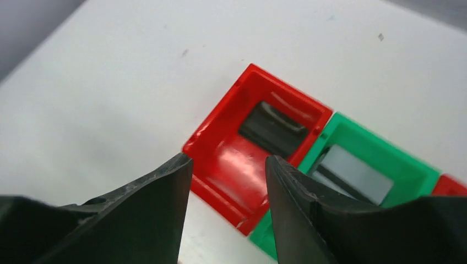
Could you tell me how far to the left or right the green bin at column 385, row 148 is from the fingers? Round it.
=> Right 0.17 metres.
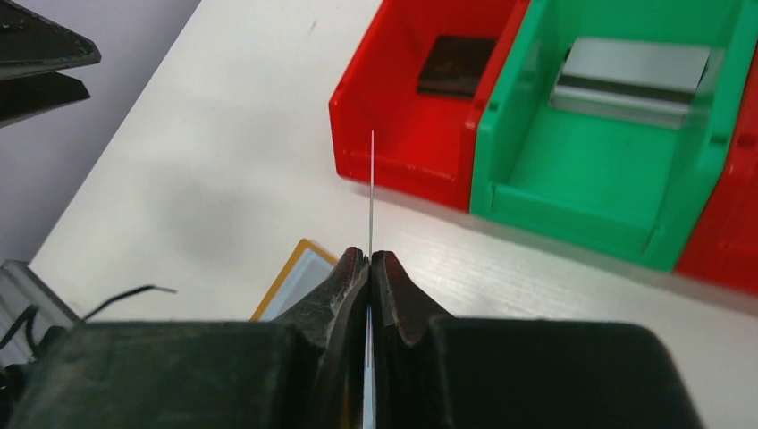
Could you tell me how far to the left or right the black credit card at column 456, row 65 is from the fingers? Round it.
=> Right 0.07 metres.
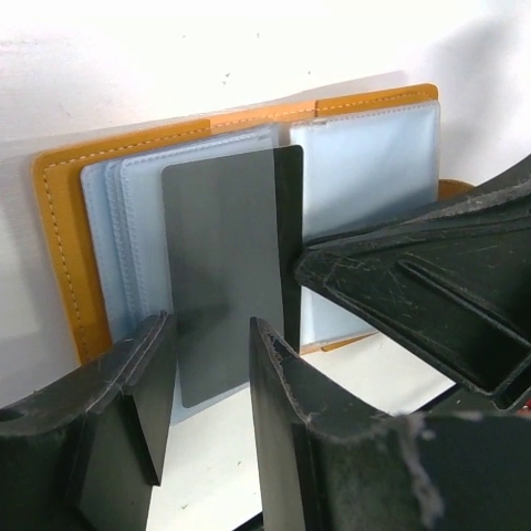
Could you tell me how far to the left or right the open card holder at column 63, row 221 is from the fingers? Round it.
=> Left 0.04 metres.
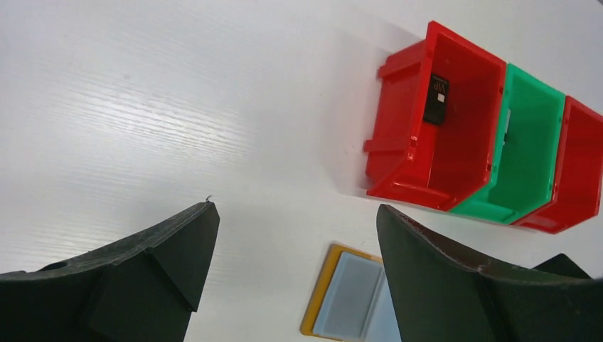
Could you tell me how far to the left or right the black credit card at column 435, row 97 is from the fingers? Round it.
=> Right 0.17 metres.
